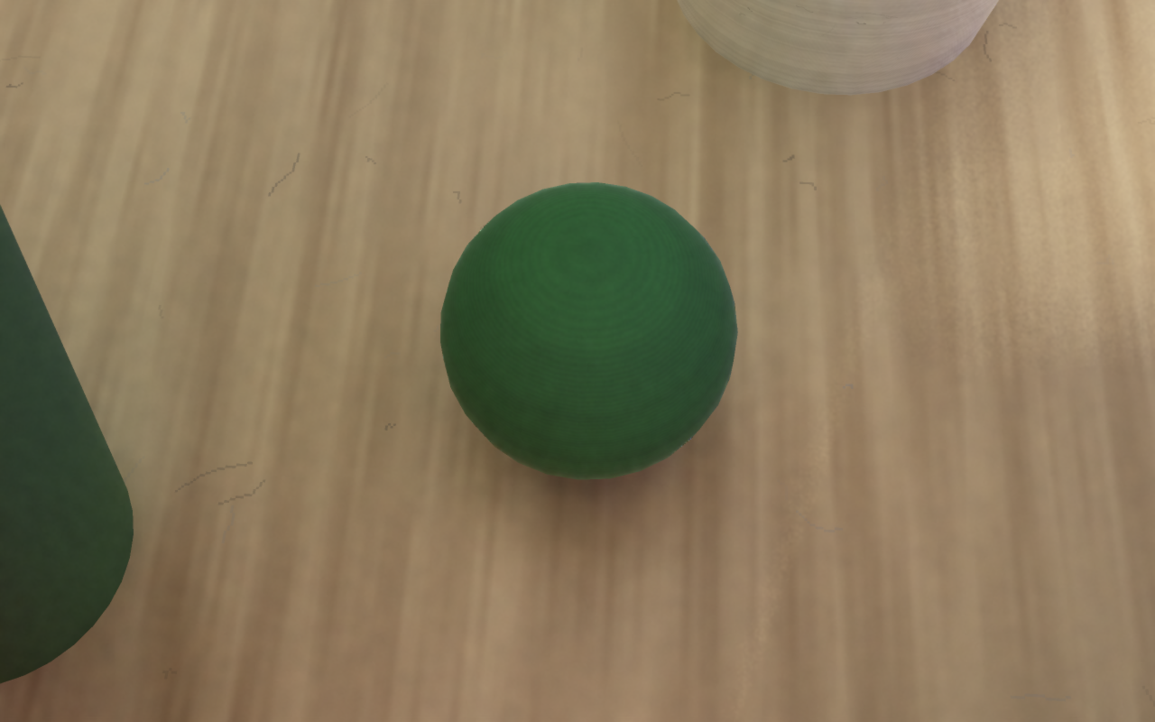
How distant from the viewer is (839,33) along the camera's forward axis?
25.9cm

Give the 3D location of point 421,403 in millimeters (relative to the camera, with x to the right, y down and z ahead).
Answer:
(-27, 8, 247)

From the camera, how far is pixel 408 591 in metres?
0.231

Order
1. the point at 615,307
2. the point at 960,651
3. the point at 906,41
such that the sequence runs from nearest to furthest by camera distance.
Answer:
the point at 615,307, the point at 960,651, the point at 906,41

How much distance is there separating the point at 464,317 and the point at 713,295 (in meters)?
0.038

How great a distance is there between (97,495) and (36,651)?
28 millimetres

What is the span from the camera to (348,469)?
9.49 inches

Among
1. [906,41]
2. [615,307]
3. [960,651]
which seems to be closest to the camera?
[615,307]

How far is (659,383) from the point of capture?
8.13 inches

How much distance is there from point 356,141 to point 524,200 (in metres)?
0.068

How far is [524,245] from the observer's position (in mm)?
209

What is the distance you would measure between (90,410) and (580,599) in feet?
0.270

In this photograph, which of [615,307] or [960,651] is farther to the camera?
[960,651]

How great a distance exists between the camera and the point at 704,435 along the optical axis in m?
0.244

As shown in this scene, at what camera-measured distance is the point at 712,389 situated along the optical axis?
21.6cm

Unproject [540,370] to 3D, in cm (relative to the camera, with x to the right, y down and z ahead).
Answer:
(-0.5, 0.1, 20.5)

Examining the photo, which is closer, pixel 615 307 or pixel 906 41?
pixel 615 307

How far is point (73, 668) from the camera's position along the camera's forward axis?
8.84 inches

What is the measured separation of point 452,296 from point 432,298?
1.61 inches

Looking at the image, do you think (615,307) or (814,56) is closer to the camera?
(615,307)

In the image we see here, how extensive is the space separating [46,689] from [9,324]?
0.081 meters

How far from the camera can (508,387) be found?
20.8 centimetres

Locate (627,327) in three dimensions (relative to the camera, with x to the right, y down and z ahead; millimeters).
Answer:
(7, -5, 203)
